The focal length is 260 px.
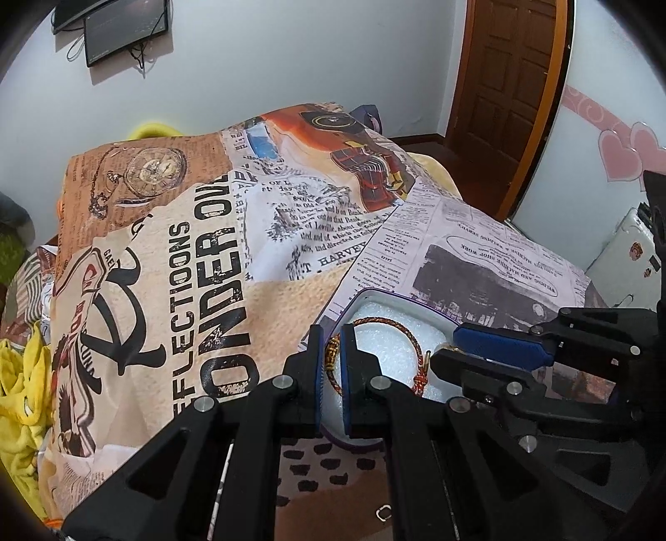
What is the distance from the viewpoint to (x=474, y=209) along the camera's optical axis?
300mm

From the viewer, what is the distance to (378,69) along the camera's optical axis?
121.4 cm

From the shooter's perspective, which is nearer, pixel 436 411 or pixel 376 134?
pixel 436 411

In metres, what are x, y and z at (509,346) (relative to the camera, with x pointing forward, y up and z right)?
(0.098, -0.038, 0.084)

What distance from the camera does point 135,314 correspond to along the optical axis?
0.16m

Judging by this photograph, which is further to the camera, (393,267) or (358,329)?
(393,267)

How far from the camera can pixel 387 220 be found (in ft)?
0.88

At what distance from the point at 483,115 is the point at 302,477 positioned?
2093 mm

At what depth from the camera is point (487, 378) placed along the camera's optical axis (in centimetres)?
8.9

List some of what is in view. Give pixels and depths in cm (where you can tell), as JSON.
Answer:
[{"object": "bracelet", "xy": [387, 323]}, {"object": "wooden door", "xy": [508, 83], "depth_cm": 106.4}]

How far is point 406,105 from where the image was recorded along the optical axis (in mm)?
1522

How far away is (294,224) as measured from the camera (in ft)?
0.78

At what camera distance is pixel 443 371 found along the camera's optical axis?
0.11 metres

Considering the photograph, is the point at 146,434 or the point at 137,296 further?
the point at 137,296

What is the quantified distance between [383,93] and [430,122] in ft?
2.02

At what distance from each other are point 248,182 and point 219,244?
0.332ft

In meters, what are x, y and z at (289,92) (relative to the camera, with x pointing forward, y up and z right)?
(1.105, 0.926, -0.233)

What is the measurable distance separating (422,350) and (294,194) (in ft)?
0.68
